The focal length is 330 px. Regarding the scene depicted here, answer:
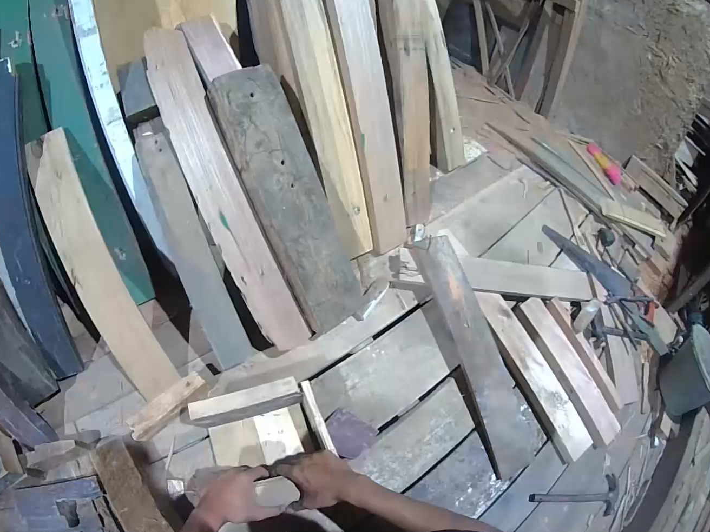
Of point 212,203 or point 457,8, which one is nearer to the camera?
point 212,203

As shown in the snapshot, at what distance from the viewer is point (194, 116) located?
0.542m

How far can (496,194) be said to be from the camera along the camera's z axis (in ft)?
3.705

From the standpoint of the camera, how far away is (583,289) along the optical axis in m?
0.837

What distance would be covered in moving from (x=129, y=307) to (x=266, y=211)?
356mm

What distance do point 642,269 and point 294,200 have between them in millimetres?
1309

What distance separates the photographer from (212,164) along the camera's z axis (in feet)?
1.888

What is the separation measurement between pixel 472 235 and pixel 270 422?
808mm

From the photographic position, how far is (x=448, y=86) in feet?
3.187

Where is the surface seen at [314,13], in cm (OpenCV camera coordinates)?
(-8.0, -55.5, 57.3)

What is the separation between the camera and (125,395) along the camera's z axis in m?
0.621

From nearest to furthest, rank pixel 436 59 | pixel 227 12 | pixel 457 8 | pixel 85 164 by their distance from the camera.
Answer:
pixel 85 164 → pixel 227 12 → pixel 436 59 → pixel 457 8

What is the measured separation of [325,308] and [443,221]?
52.2 cm

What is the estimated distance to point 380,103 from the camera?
28.63 inches

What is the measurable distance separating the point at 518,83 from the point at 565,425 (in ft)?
5.219

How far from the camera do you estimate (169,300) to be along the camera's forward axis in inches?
29.56

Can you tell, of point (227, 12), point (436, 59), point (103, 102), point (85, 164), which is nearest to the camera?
point (103, 102)

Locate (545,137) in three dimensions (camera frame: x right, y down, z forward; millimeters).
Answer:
(911, -590, 1302)

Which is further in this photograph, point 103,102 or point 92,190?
point 92,190

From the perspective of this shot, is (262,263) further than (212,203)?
Yes

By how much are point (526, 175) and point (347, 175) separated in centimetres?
83.9

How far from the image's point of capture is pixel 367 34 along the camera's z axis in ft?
2.105

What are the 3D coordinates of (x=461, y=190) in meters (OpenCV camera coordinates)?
(0.382, -0.265, 1.129)
